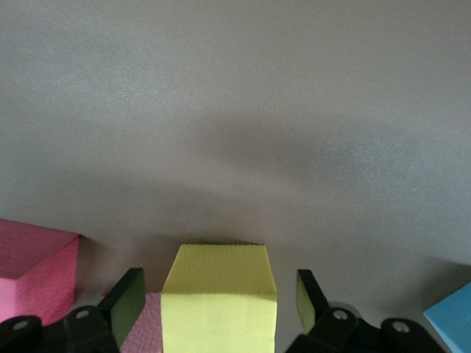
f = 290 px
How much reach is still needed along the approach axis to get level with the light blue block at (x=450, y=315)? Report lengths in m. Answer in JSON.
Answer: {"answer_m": 0.037}
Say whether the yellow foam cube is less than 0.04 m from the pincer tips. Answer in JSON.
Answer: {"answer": true}
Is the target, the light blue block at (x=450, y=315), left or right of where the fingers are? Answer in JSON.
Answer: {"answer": "right"}
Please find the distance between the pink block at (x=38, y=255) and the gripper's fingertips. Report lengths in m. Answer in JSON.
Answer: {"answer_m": 0.109}
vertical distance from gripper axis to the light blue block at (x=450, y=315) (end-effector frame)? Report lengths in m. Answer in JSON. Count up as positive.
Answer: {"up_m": -0.040}
